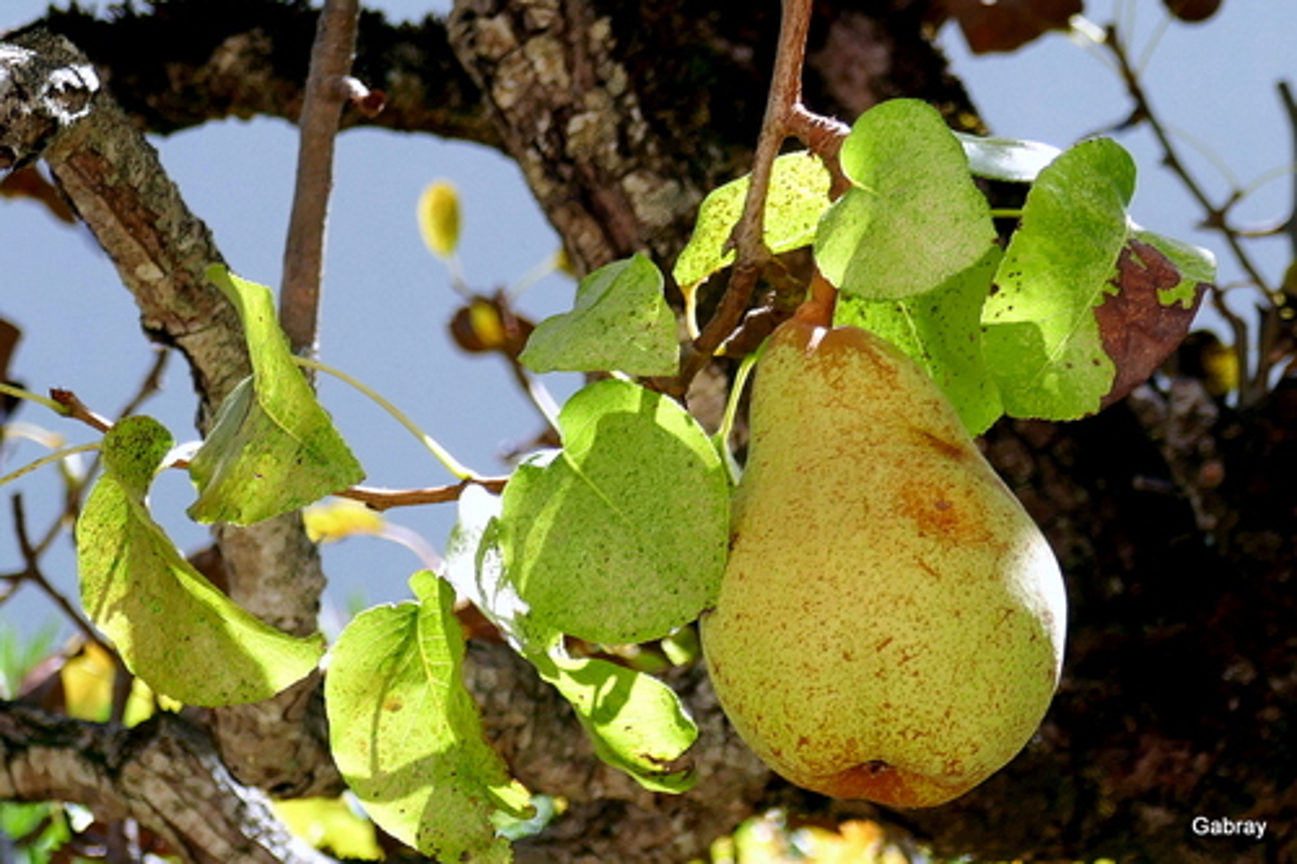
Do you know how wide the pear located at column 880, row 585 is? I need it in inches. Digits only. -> 2.8
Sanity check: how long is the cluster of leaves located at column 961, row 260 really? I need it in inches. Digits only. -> 4.1
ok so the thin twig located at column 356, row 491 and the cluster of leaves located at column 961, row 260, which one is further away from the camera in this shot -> thin twig
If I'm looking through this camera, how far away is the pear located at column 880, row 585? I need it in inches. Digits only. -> 17.4
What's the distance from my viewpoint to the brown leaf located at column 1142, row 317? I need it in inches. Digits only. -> 18.8
